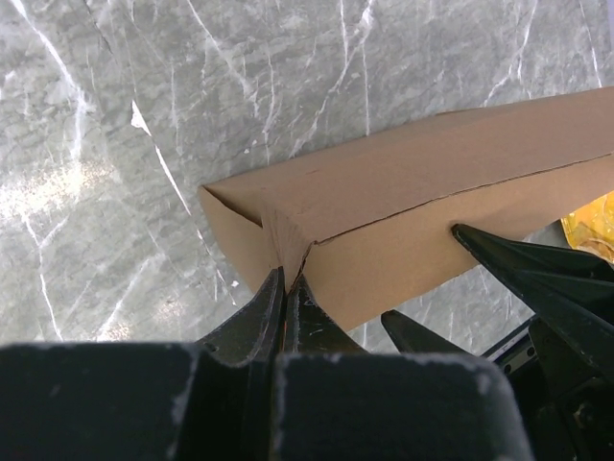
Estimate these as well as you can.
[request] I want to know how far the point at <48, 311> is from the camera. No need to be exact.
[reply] roughly 293 mm
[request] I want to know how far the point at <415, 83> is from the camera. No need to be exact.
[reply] roughly 392 mm
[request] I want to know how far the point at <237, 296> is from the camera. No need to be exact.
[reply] roughly 352 mm
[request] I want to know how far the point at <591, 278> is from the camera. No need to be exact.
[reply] roughly 190 mm
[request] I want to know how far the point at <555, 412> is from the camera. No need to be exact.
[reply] roughly 193 mm
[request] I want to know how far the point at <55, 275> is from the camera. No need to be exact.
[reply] roughly 291 mm
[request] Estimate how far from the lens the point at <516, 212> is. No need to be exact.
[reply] roughly 214 mm
